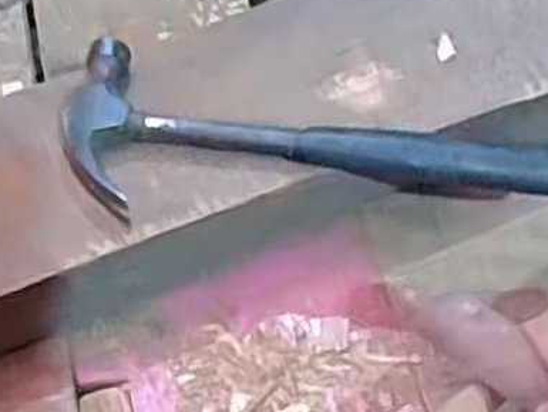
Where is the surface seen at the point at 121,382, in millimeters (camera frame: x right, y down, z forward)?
(-100, 117, 655)

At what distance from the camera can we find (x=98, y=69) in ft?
2.11

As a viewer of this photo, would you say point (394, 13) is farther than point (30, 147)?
Yes

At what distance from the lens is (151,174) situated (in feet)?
2.03

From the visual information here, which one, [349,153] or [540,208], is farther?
[540,208]

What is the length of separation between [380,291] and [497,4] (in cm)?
21.6

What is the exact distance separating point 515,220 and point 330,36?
0.19m

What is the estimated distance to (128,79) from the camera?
662mm

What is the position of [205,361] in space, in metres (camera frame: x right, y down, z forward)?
(-0.046, 0.103, 0.666)

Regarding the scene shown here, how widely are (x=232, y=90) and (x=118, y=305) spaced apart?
0.546 feet

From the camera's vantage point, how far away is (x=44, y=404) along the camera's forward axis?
0.64 meters

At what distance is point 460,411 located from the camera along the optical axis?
542 mm

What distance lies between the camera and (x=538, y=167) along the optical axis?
24.43 inches

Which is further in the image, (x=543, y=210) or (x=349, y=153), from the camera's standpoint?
(x=543, y=210)

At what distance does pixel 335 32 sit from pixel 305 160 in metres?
0.12

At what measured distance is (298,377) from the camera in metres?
0.66

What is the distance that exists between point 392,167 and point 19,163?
0.24 metres

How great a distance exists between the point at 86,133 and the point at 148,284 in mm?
130

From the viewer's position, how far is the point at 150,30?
31.71 inches

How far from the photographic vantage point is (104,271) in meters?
0.69

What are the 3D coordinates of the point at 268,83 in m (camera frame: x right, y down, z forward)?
(-0.004, -0.083, 0.679)
